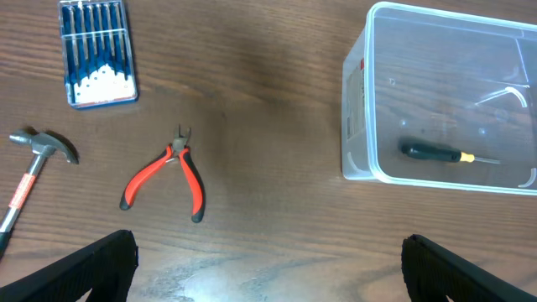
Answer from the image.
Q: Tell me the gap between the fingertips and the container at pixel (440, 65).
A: 16 in.
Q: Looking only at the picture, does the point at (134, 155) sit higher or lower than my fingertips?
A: Higher.
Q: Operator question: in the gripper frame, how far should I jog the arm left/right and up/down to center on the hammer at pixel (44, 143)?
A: 9 in left, 2 in down.
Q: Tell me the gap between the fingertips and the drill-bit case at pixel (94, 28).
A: 14 in.
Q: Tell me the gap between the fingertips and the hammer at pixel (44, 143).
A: 12 in.
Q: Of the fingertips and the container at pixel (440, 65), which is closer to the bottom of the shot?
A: The fingertips.
